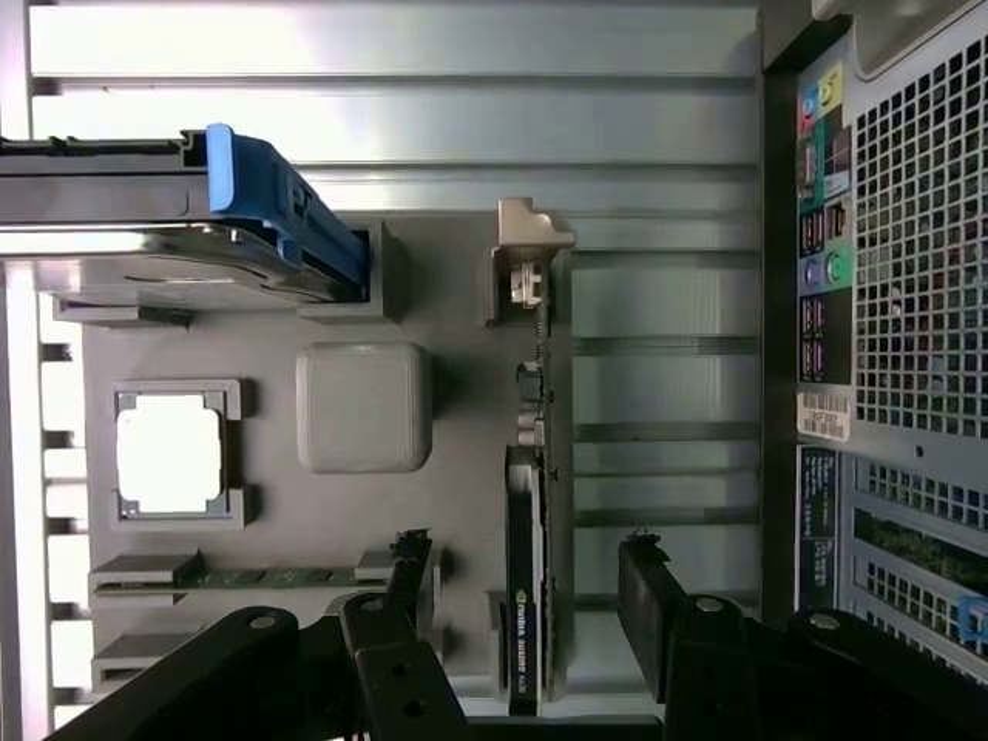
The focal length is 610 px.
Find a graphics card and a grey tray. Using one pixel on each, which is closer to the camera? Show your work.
Graphics card: at (525, 463), depth ~ 20.2 cm
Grey tray: at (363, 411), depth ~ 13.2 cm
Compare the depths: 13.2 < 20.2
Closer to the camera: grey tray
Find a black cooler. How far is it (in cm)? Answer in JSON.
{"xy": [522, 571], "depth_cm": 20.0}
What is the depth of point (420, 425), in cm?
13.4
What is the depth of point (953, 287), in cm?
17.7
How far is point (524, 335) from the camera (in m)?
0.272
